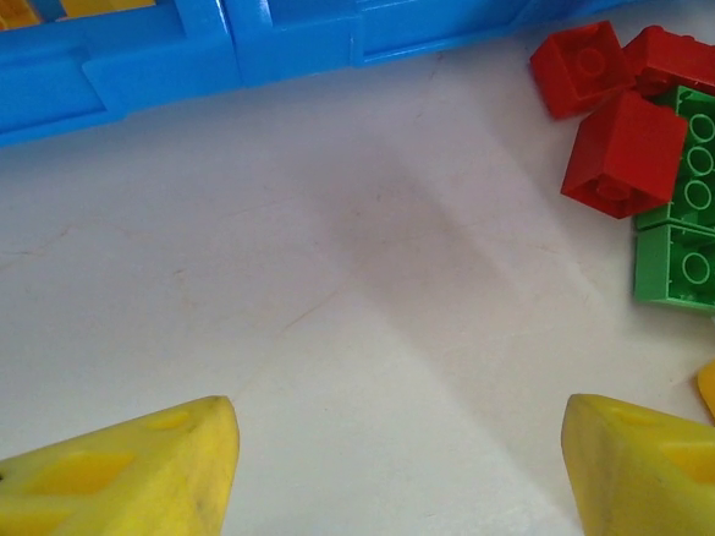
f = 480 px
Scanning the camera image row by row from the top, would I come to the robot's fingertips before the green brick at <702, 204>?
No.

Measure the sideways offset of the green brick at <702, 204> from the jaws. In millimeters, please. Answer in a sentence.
The left-right offset of the green brick at <702, 204> with respect to the end effector is 132 mm to the right.

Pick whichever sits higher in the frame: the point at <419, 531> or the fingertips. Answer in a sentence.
The fingertips are higher in the frame.

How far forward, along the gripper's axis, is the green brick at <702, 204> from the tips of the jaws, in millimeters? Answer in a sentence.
To be level with the green brick at <702, 204>, the gripper must still advance 124 mm.

